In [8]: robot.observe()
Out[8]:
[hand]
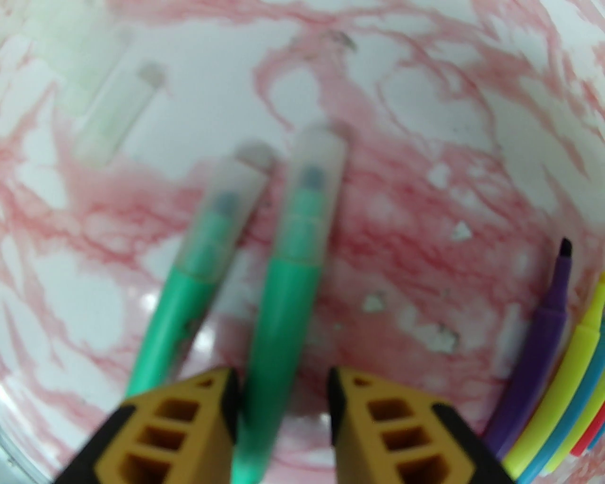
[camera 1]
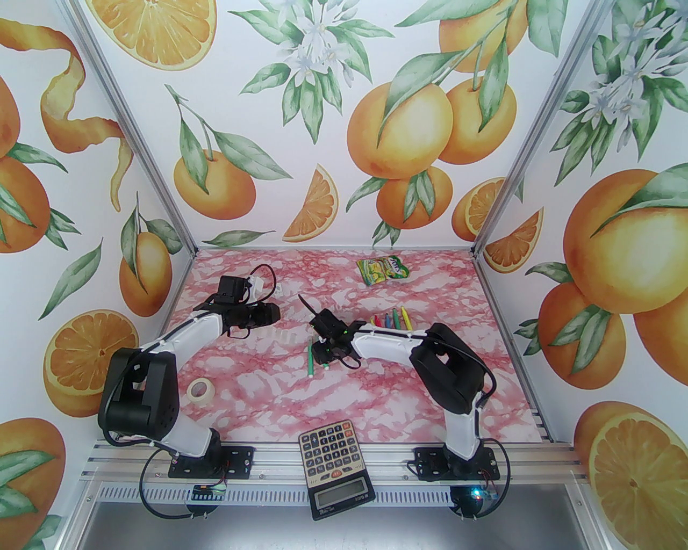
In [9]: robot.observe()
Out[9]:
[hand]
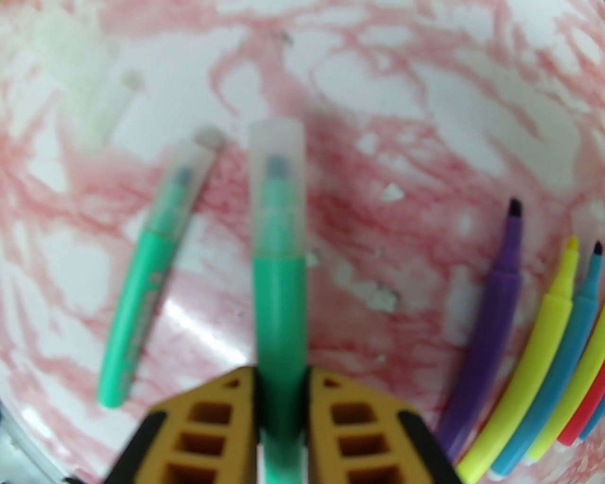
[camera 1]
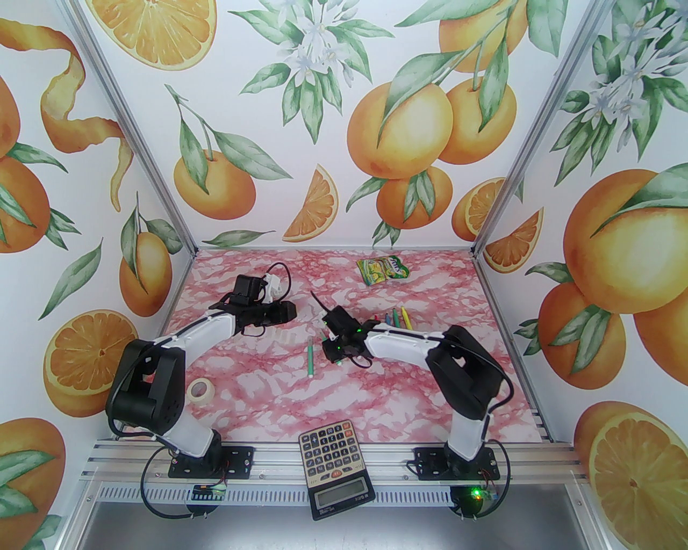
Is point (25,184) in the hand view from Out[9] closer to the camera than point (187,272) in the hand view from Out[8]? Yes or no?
no
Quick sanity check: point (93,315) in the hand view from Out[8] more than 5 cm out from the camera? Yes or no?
yes
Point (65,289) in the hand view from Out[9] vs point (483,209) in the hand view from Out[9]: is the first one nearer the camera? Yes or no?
no
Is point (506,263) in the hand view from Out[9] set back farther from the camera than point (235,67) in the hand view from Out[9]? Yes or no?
no
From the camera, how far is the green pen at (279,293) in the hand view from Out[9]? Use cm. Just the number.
7.9
